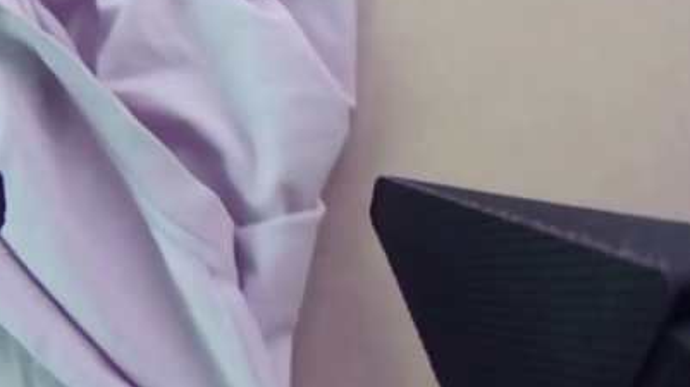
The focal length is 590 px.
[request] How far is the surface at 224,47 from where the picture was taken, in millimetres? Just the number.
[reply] 248
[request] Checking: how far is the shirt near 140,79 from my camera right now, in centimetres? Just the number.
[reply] 23.8
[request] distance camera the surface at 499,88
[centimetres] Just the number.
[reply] 29.1
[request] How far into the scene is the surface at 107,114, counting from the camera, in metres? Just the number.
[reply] 0.221
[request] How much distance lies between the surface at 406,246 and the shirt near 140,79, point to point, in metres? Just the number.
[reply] 0.174
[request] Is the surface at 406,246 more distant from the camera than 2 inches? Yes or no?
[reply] Yes
